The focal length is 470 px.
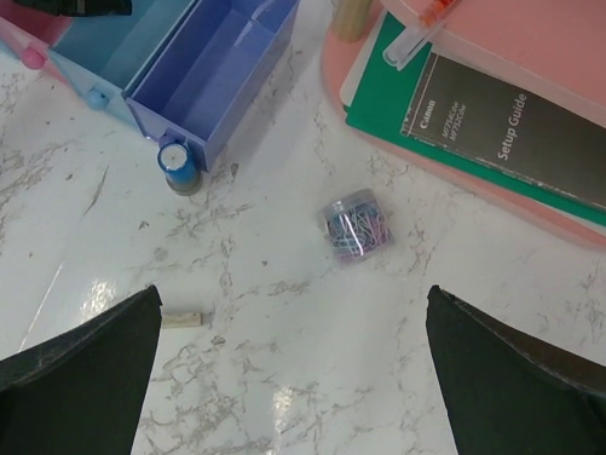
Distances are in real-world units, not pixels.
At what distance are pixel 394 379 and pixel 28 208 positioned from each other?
1.224 ft

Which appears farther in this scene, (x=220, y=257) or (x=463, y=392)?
(x=220, y=257)

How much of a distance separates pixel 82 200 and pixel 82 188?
0.012 m

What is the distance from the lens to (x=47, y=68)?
1.436 feet

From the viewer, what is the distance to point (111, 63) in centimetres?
46.0

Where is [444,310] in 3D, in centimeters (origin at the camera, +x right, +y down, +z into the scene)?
(3.9, 2.3, 13.1)

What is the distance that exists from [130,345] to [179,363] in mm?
314

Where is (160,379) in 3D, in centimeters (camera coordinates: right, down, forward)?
(-12.6, 13.4, 41.2)

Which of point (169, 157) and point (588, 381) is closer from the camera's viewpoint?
point (588, 381)

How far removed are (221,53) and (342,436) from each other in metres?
0.380

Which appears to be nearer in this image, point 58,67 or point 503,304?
point 58,67

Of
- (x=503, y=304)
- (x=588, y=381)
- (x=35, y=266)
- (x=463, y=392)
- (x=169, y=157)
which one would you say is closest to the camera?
(x=588, y=381)

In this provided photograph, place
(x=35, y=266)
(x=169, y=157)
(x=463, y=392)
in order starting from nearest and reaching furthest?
(x=463, y=392) → (x=169, y=157) → (x=35, y=266)

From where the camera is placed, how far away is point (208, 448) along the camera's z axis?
40.3 centimetres

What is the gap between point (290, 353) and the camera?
427mm

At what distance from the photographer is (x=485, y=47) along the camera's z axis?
287 mm

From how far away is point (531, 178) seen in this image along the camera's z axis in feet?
1.434

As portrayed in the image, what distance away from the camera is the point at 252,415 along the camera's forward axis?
0.412 metres

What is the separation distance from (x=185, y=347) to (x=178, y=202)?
0.441ft

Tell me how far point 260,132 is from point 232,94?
0.046 metres

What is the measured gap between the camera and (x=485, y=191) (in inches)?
17.79

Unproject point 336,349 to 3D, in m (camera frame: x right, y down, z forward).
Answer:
(0.031, 0.111, 0.432)

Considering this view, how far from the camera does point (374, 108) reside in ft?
1.475
